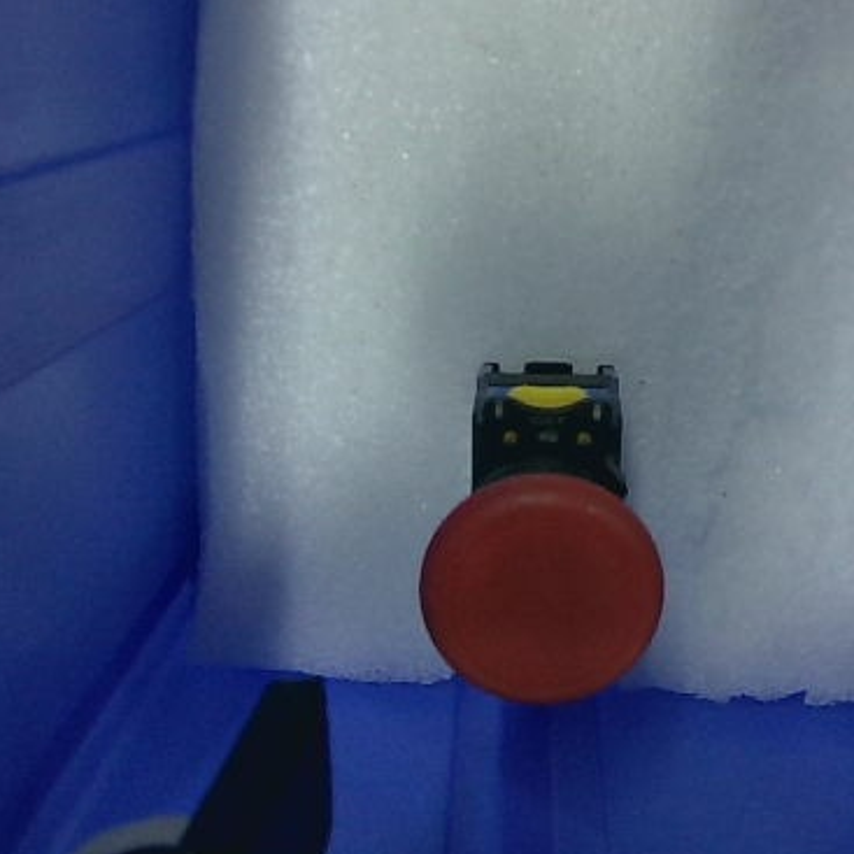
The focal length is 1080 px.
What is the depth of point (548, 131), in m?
0.223
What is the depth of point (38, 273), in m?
0.165
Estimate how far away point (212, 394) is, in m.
0.234
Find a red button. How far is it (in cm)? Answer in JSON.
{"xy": [541, 585], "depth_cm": 16.4}
